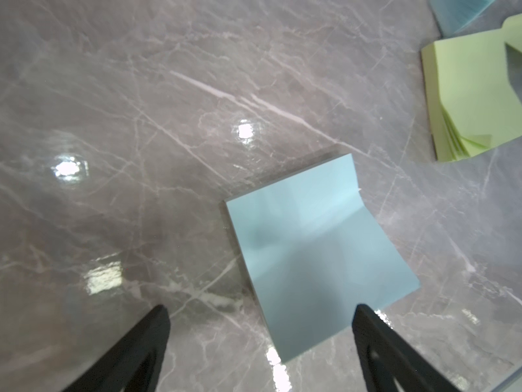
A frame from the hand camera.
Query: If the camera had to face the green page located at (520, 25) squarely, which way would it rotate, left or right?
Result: Right
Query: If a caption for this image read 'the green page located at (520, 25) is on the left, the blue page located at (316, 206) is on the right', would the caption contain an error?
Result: Yes
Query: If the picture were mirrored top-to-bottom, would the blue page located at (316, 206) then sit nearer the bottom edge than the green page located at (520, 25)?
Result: No
